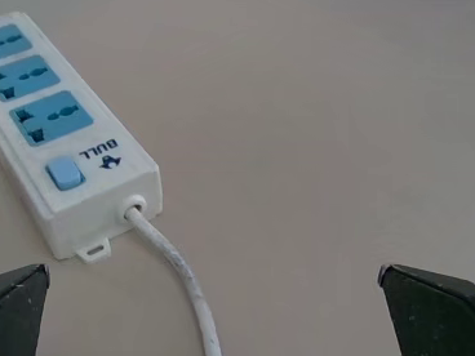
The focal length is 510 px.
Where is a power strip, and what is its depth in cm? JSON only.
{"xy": [79, 169], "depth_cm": 22.1}
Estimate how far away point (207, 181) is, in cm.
27.2
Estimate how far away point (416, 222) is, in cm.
24.6
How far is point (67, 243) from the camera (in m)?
0.224
